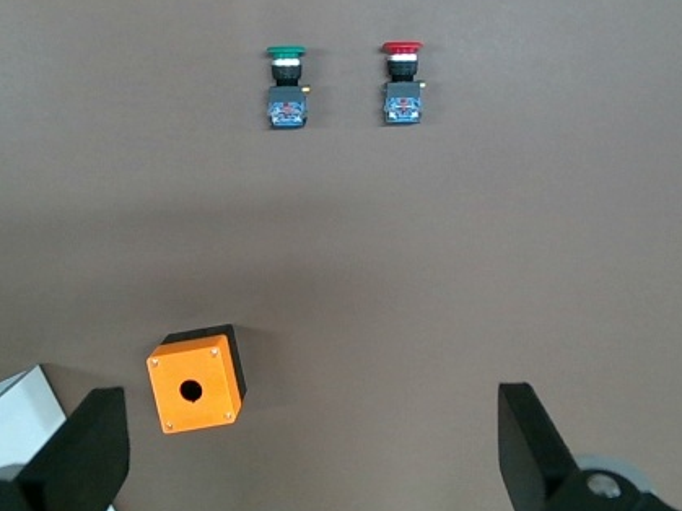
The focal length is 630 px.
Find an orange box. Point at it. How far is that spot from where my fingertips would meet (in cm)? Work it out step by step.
Where the fingertips would meet: at (314, 396), depth ≈ 16.4 cm
Orange box: at (197, 383), depth ≈ 60.1 cm
Ahead = object depth - fingertip depth = 60.1 - 16.4 = 43.7 cm
Right of the fingertips ≈ -14.0 cm
Down from the fingertips ≈ 14.7 cm
Straight-line distance = √(ahead² + right² + down²) = √(43.7² + (-14.0)² + 14.7²) = 48.2 cm
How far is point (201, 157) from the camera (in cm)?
63.7
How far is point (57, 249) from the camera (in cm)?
65.0
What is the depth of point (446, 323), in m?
0.653
